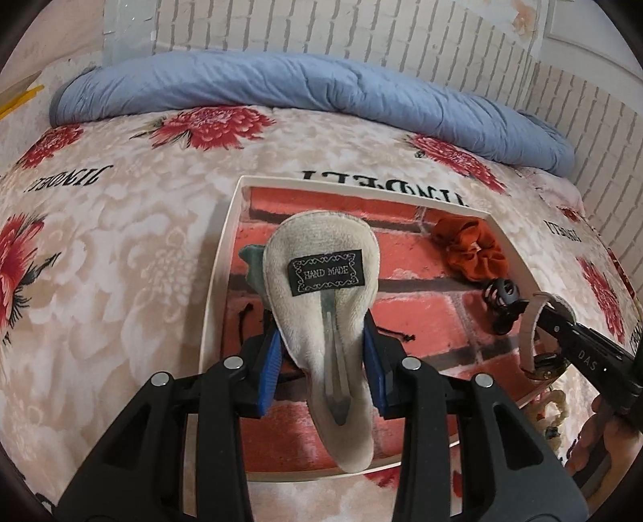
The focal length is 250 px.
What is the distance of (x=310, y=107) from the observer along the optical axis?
0.536 meters

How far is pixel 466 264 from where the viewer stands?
222 millimetres

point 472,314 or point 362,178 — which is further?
point 362,178

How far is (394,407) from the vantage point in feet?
0.208

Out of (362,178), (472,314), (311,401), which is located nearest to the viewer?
(311,401)

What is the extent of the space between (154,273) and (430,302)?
0.771 ft

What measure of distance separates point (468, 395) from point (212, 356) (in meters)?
0.126

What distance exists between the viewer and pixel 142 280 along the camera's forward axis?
16.1 centimetres

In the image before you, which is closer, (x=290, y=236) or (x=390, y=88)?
(x=290, y=236)

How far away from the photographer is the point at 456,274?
235 mm

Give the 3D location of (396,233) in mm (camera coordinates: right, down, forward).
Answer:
(81, -30, 261)

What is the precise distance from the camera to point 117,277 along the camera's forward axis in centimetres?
15.7

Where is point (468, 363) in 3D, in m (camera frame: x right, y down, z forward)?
(0.122, 0.086, 0.168)

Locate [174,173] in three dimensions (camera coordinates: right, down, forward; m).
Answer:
(-0.191, -0.113, 0.267)

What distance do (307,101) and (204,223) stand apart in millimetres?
478

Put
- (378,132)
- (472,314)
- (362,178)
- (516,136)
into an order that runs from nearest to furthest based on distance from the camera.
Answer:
(472,314) → (362,178) → (378,132) → (516,136)

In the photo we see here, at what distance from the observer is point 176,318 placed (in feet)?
0.483

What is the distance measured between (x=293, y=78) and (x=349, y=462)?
0.659 m

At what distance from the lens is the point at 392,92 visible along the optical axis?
528mm

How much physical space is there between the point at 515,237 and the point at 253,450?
17.67 inches

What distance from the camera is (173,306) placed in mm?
152

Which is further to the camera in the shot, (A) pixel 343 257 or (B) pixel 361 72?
(B) pixel 361 72

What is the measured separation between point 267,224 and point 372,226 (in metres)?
0.109
